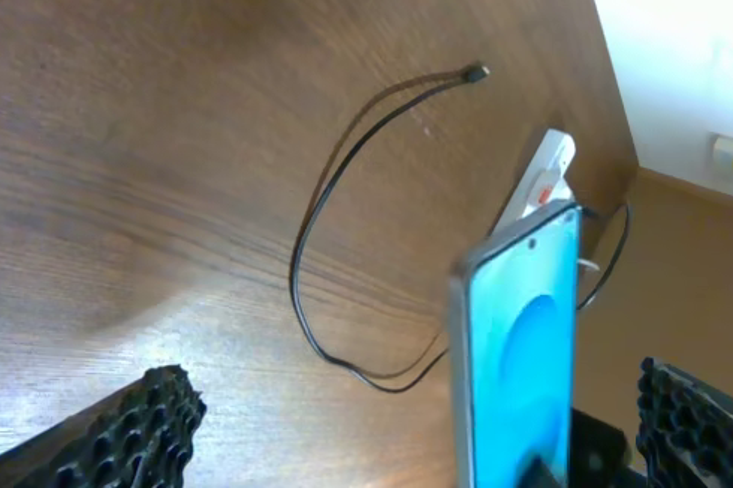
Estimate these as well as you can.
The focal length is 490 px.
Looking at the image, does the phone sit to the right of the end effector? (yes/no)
Yes

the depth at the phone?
149 millimetres

